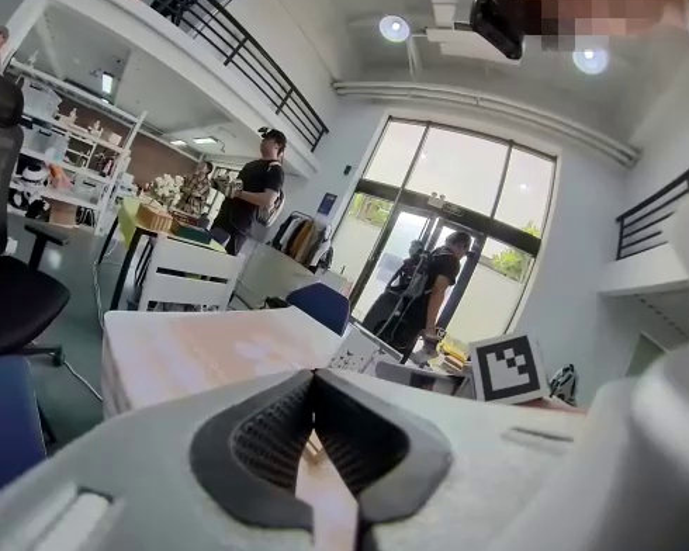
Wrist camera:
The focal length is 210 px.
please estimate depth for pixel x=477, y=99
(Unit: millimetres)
The depth is 2900 mm.
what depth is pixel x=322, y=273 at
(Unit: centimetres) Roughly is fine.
It's 378 cm away.
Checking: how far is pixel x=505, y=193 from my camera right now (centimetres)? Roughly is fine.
322 cm.
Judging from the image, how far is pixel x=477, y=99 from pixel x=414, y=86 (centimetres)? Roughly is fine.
Roughly 121 cm in a straight line.
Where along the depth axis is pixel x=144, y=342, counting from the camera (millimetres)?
Approximately 267 mm.
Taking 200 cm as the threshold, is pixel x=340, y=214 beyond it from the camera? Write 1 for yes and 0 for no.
1
